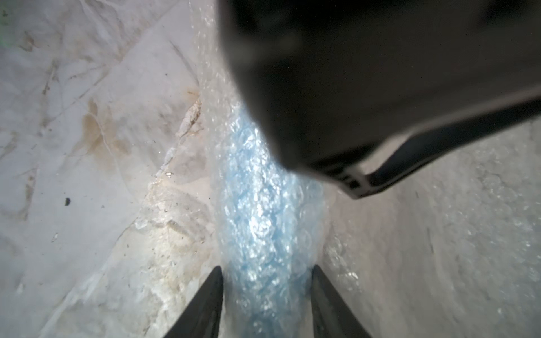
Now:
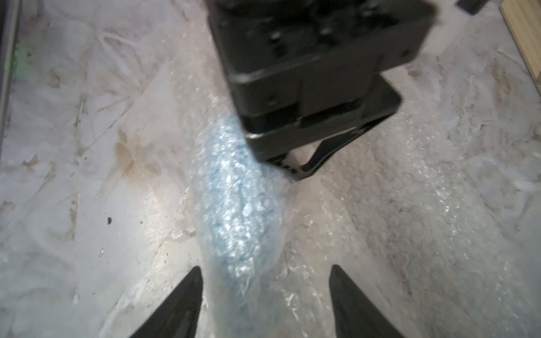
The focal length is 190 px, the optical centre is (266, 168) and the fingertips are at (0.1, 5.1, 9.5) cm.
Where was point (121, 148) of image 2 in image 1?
[89, 120]
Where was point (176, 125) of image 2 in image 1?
[154, 98]
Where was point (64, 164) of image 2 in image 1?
[27, 135]
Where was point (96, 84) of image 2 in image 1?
[72, 49]
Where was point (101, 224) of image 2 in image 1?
[58, 205]
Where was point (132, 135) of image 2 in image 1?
[103, 107]
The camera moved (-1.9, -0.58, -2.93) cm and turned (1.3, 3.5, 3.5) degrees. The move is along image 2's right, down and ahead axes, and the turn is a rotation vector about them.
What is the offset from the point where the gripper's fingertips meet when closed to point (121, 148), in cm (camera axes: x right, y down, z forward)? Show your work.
Same point in image 1: (89, 120)
Lens distortion: small
Corrected for the turn = (89, 120) rotated by (-1.3, -3.5, -3.5) degrees = (64, 134)
Shift in x = 64 − 121 = -57 px
Pixels from centre = 64 − 266 = -202 px
Depth = (focal length × move right − pixels from centre × move ahead) ÷ shift = (190 × (-1.9) − (-202) × (-2.93)) ÷ (-57) = (-361 − 591.86) ÷ (-57) = -952.86 ÷ (-57) = 16.7 cm
Right of the camera ≈ -12.9 cm
Down from the camera ≈ -1.7 cm
From the fingertips = (right, down, depth) − fingertips = (-12.9, -1.7, 16.7) − (0.1, 5.1, 9.5) = (-13.0, -6.8, 7.2) cm
Between the fingers? no
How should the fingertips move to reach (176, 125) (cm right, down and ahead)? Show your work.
Same point in image 1: (154, 98)
Lens distortion: small
Corrected for the turn = (154, 98) rotated by (-1.3, -3.5, -3.5) degrees = (135, 108)
Shift in x = 135 − 176 = -41 px
Pixels from centre = 135 − 266 = -131 px
Depth = (focal length × move right − pixels from centre × move ahead) ÷ shift = (190 × (-1.9) − (-131) × (-2.93)) ÷ (-41) = (-361 − 383.83) ÷ (-41) = -744.83 ÷ (-41) = 18.2 cm
Right of the camera ≈ -8.7 cm
Down from the camera ≈ -3.8 cm
From the fingertips = (right, down, depth) − fingertips = (-8.7, -3.8, 18.2) − (0.1, 5.1, 9.5) = (-8.8, -8.9, 8.7) cm
Between the fingers? no
